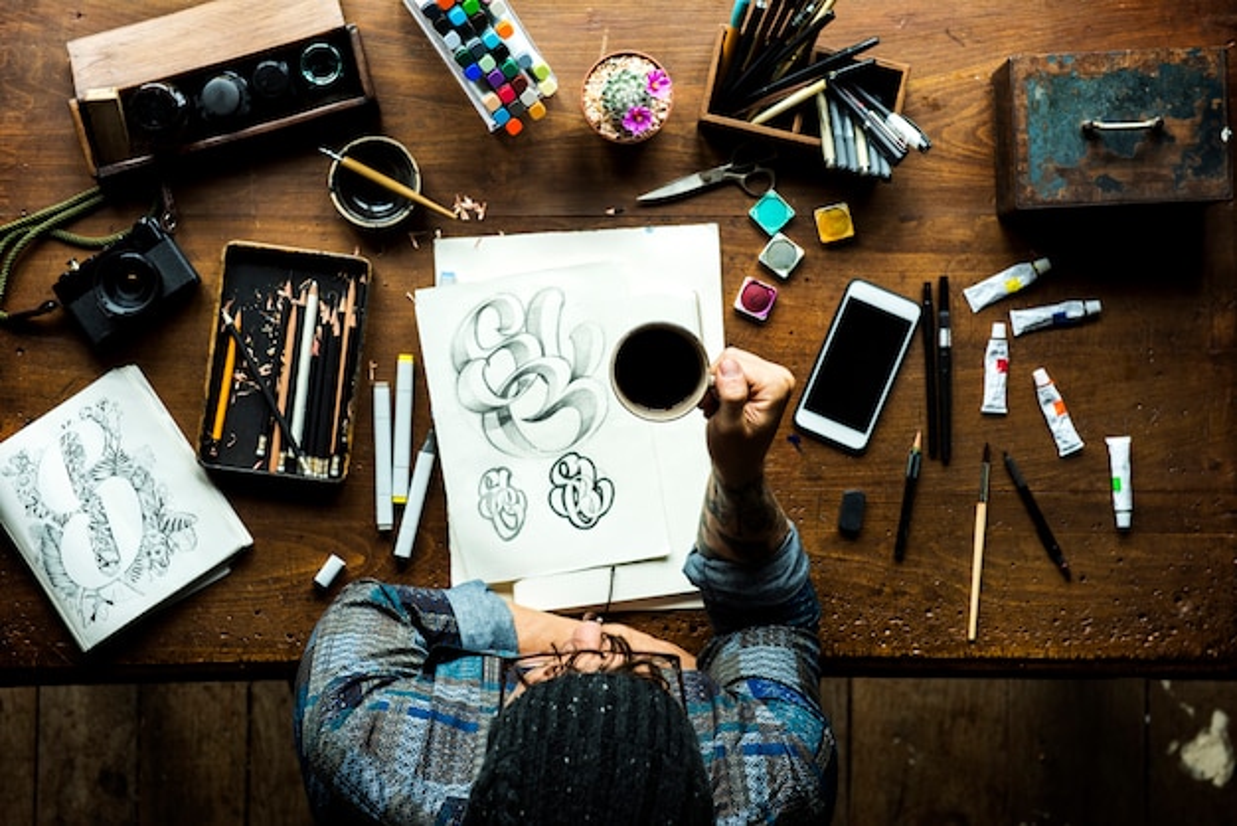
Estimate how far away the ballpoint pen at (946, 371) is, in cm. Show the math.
Opposite edges: (945, 275), (945, 465)
True span parallel to the image plane ≈ 21.8 cm
Span in pixels = 465 − 275 = 190 px
Focal length ≈ 1160 px
Depth = focal length × true span / span in pixels = 1160 × 21.8 / 190 = 133.1 cm
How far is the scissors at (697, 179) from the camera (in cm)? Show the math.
Opposite edges: (638, 195), (775, 185)
True span parallel to the image plane ≈ 15.8 cm
Span in pixels = √((775 − 638)² + (195 − 185)²) = 137 px
Depth = focal length × true span / span in pixels = 1160 × 15.8 / 137 = 133.8 cm
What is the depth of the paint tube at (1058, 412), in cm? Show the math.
Opposite edges: (1038, 367), (1073, 455)
True span parallel to the image plane ≈ 10.9 cm
Span in pixels = √((1073 − 1038)² + (455 − 367)²) = 95 px
Depth = focal length × true span / span in pixels = 1160 × 10.9 / 95 = 133.1 cm
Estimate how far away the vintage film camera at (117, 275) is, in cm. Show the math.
Opposite edges: (72, 322), (180, 247)
True span parallel to the image plane ≈ 14.8 cm
Span in pixels = √((180 − 72)² + (322 − 247)²) = 131 px
Depth = focal length × true span / span in pixels = 1160 × 14.8 / 131 = 131.1 cm
